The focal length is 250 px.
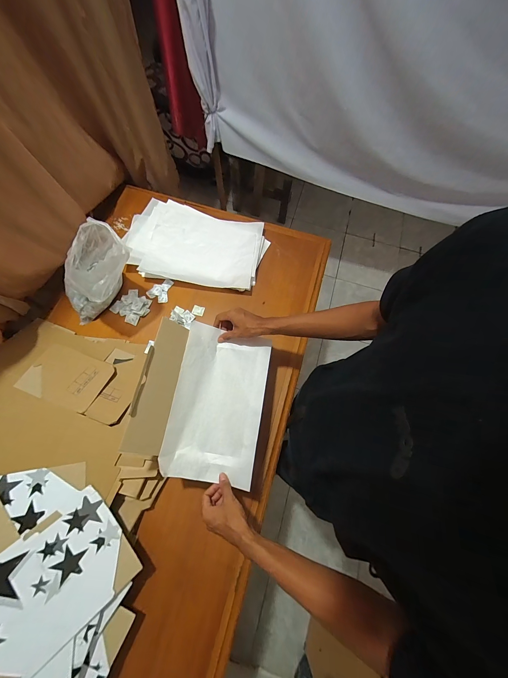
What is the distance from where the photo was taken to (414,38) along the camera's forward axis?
57.0cm

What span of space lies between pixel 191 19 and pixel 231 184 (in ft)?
3.141

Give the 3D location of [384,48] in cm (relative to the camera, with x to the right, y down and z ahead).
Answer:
(32.4, -72.3, 63.4)

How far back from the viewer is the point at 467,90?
0.624 meters

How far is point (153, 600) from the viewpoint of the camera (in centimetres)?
56.9

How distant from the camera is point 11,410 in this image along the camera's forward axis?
0.583 m

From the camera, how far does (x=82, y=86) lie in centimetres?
62.2

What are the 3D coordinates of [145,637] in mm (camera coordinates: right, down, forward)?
(-229, 632, 541)

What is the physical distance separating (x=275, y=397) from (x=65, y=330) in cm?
63.1

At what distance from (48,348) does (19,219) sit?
0.311 metres

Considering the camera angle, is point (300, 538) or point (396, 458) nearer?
point (396, 458)

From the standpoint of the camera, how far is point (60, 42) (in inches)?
21.30

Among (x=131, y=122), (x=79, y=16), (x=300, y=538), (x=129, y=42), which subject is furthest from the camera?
(x=300, y=538)

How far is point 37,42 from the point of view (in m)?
0.535

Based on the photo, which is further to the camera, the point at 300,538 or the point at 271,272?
the point at 300,538

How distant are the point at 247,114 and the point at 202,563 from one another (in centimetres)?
136.0

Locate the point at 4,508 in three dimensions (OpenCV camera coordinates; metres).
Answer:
(-0.502, 0.341, 0.513)

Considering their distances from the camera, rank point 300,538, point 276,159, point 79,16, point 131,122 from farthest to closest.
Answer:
point 300,538 → point 276,159 → point 131,122 → point 79,16

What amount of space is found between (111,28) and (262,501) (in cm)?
117.2

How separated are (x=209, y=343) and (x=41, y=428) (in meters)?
0.420

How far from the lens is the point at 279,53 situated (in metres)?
0.712

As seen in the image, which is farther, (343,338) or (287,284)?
(287,284)

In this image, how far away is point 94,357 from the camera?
0.677 m
